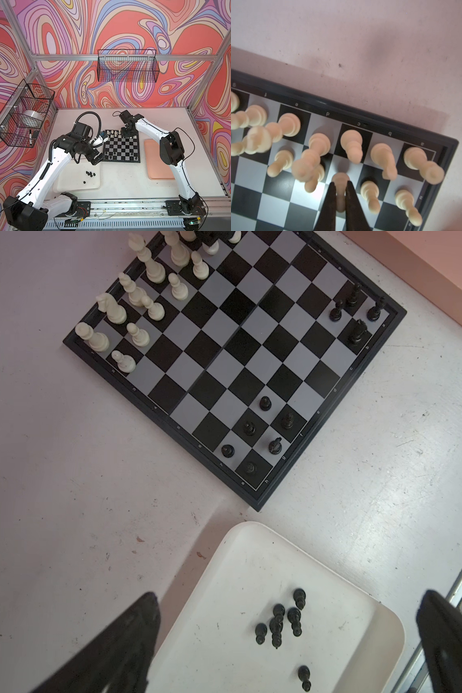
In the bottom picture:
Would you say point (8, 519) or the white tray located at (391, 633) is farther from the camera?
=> point (8, 519)
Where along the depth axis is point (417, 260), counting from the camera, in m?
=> 0.235
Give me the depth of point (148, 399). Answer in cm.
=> 29.0
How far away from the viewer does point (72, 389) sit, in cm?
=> 32.7
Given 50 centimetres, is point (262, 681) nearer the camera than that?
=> Yes.
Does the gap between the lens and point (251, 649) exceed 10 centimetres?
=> Yes.
